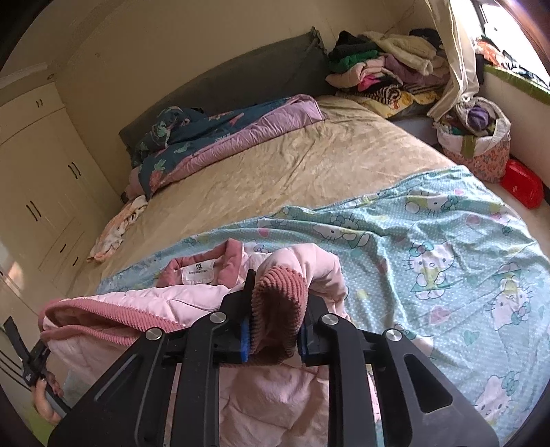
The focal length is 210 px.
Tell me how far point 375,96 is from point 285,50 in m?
0.877

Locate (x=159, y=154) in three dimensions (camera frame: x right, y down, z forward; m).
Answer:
(-0.768, -0.477, 1.214)

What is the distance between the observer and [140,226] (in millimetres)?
939

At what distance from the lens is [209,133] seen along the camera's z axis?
3.899 feet

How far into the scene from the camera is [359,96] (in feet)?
3.774

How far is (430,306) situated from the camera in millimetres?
226

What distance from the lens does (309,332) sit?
2.74 inches

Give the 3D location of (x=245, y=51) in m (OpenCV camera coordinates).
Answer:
(-0.251, -1.585, 1.420)

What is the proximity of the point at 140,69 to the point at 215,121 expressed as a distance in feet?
4.574

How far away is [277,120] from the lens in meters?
1.009

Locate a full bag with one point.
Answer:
[477, 144]

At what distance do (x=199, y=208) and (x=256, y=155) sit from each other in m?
0.377

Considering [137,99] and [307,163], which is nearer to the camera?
[307,163]

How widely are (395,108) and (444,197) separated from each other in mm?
1084

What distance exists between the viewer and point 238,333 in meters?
0.069

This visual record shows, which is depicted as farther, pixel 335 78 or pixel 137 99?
pixel 137 99

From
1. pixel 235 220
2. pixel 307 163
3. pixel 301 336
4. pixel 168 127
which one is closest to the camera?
pixel 301 336

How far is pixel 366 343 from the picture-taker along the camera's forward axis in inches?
2.51

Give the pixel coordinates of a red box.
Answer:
[522, 183]
